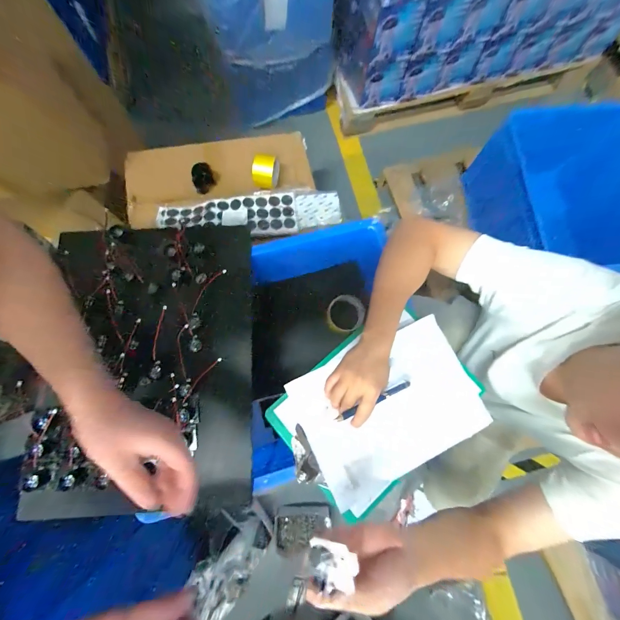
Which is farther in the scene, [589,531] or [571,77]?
[571,77]

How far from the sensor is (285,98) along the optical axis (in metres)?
1.221

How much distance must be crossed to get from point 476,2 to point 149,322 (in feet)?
4.616

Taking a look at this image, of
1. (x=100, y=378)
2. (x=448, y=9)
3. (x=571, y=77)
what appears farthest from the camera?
(x=571, y=77)

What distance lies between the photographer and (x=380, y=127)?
1288 mm

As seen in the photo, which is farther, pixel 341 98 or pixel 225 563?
pixel 341 98

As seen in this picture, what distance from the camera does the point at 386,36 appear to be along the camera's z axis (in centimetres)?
94.3

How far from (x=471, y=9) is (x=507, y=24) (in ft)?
0.711

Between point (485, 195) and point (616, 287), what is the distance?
74.8 cm

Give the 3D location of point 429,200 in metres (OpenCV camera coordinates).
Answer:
(0.500, -0.459, 1.147)

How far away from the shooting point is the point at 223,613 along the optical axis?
810mm

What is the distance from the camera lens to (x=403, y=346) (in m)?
0.511

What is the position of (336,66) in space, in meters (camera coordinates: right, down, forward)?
(0.108, -0.976, 1.103)

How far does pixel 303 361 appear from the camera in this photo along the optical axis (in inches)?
23.91

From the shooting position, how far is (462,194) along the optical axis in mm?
1080

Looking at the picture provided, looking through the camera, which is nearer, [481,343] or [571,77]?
[481,343]

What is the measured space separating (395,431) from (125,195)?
93.9cm

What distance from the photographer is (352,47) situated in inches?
40.34

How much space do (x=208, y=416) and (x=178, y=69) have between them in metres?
1.386

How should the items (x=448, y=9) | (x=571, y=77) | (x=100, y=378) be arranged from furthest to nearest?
(x=571, y=77)
(x=448, y=9)
(x=100, y=378)

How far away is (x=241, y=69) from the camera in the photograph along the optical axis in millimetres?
1132

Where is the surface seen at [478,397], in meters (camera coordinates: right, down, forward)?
(0.295, 0.154, 0.481)

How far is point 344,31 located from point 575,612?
81.44 inches
